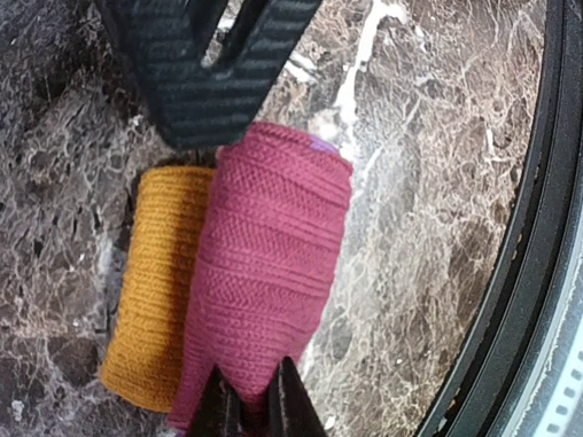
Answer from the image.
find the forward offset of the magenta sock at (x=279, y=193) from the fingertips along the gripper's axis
Close to 1.4 centimeters.
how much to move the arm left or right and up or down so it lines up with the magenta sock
Move 0.5 centimeters to the right and 4.4 centimeters up.
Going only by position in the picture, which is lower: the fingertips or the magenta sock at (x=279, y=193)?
In the picture, the fingertips appear lower than the magenta sock at (x=279, y=193).
